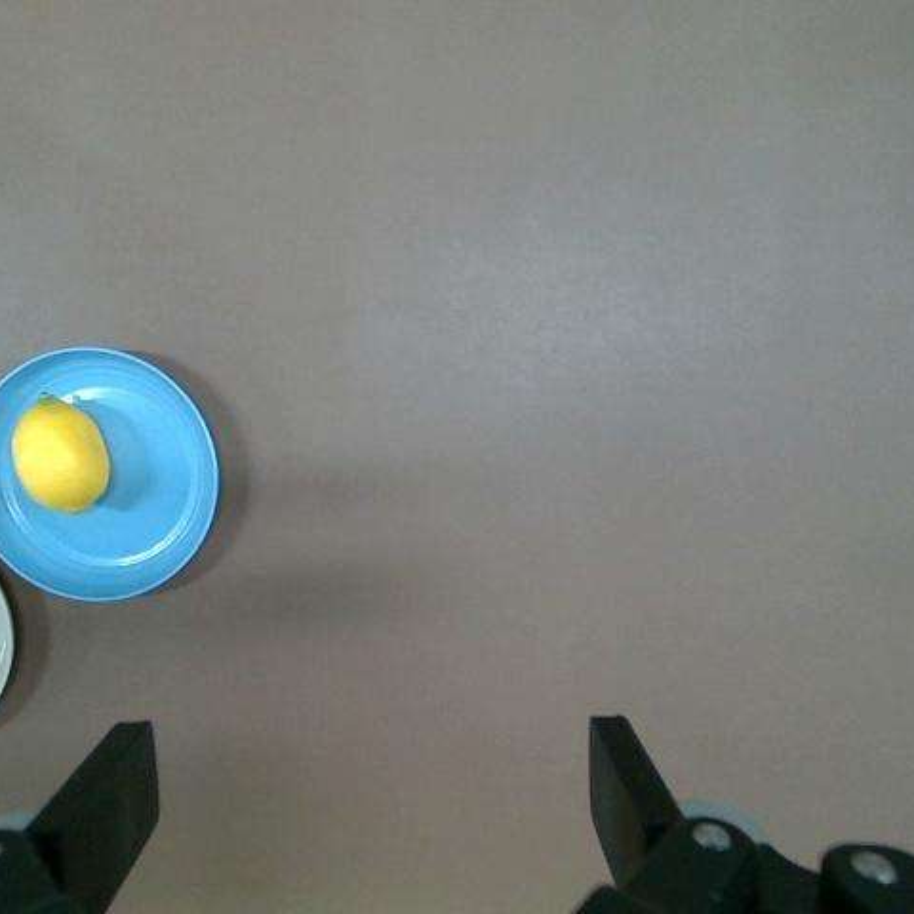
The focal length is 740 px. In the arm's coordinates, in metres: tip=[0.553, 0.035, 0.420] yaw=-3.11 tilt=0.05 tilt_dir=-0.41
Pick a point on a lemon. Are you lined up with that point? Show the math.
Lemon: pixel (59, 456)
Where the gripper would land: (427, 484)
Offset right in the image ≈ -0.261 m
Offset up in the image ≈ 0.030 m
Image right, in the arm's axes = (cos(yaw), sin(yaw)) = (cos(-3.11), sin(-3.11)) = (-1.000, -0.032)
Image up, in the arm's axes = (-sin(yaw), cos(yaw)) = (0.032, -1.000)
Move = offset right × image right + offset up × image up = -0.261 × (-1.000, -0.032) + 0.030 × (0.032, -1.000) = (0.262, -0.022) m
New position = tip + move = (0.553, 0.035) + (0.262, -0.022) = (0.815, 0.013) m
Distance to move = √(0.262² + (-0.022)²) = 0.263 m
Lined up (within 0.02 m)? 0.263 ≥ 0.02, so no
